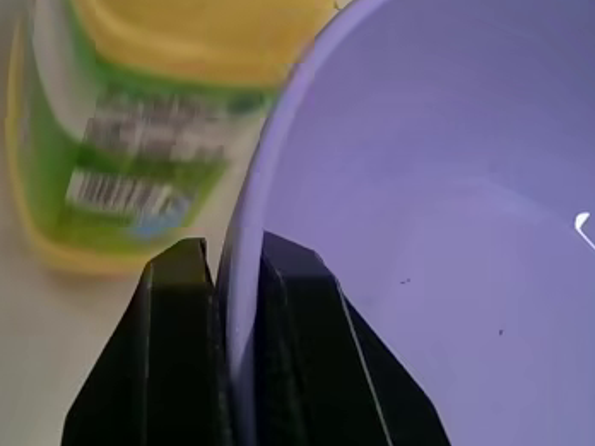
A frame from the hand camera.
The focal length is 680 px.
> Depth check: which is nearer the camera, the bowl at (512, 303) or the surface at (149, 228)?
the bowl at (512, 303)
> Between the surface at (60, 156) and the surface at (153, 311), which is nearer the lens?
the surface at (153, 311)
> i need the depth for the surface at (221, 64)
128 millimeters
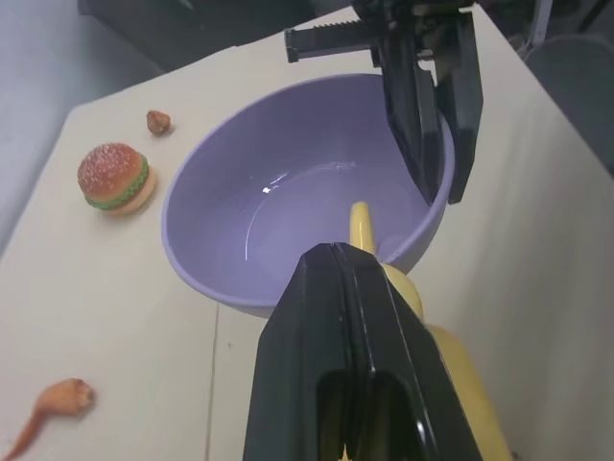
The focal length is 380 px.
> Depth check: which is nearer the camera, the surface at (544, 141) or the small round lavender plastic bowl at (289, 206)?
the small round lavender plastic bowl at (289, 206)
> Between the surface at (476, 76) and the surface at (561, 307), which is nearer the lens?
the surface at (476, 76)
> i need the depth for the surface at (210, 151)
203 millimeters
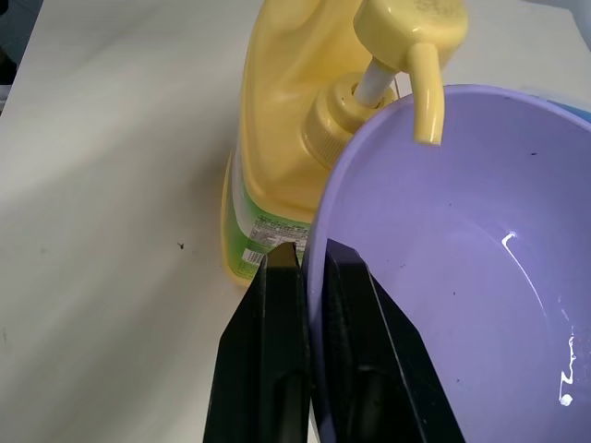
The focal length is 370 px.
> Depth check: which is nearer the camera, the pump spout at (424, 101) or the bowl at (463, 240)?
the pump spout
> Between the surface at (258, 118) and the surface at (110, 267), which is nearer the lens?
the surface at (258, 118)
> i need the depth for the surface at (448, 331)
124 millimeters
